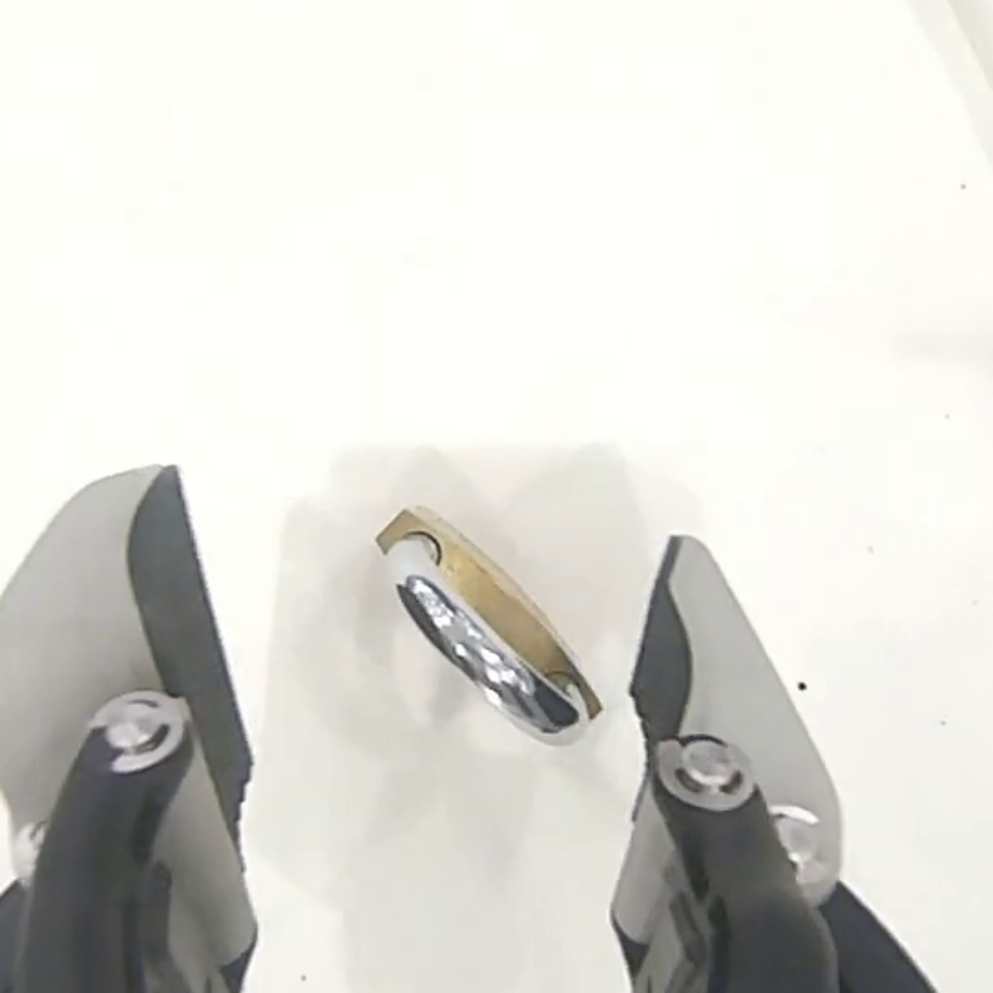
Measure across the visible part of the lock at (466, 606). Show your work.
Actual span ~ 4.7 cm
Endpoints: (386, 526), (584, 723)
Span in pixels = sqrt((584 - 386)**2 + (723 - 526)**2) = 279 px
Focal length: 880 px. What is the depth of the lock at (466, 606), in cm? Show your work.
Depth = focal length * actual span / span in pixels = 880 * 4.7 / 279 = 14.8 cm
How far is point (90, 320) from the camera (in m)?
0.171
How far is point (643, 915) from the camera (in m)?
0.090
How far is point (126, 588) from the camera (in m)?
0.100
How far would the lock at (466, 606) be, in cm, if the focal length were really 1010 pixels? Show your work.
Depth = focal length * actual span / span in pixels = 1010 * 4.7 / 279 = 17.0 cm
